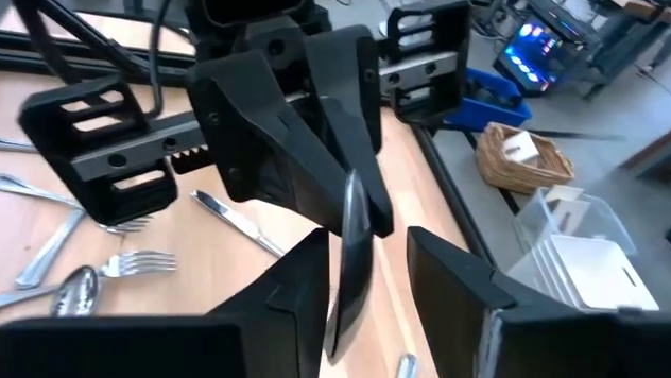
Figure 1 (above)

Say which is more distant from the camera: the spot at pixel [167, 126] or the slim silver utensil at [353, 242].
the spot at pixel [167, 126]
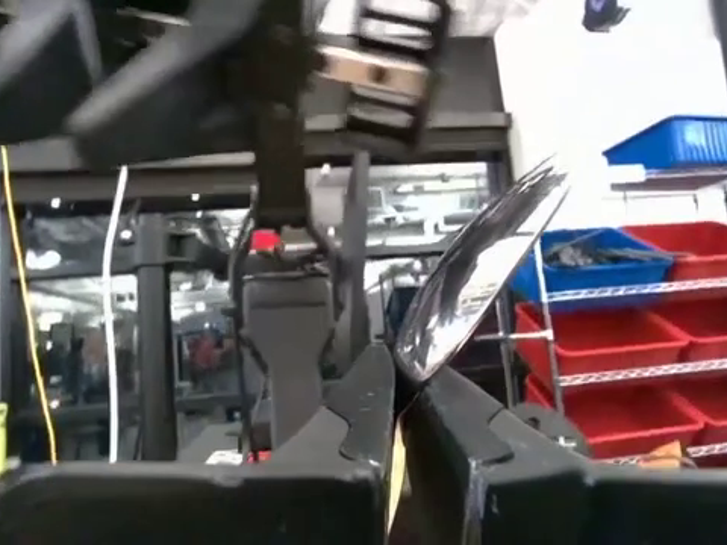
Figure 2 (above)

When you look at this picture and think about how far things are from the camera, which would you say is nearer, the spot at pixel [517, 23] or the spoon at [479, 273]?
the spoon at [479, 273]
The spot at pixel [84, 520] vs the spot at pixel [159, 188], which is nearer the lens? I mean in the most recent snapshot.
the spot at pixel [84, 520]
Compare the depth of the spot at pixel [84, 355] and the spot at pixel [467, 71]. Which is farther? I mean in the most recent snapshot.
the spot at pixel [467, 71]
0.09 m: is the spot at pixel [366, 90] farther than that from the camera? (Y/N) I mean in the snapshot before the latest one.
Y
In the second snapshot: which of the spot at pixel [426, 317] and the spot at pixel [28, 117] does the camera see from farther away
the spot at pixel [28, 117]
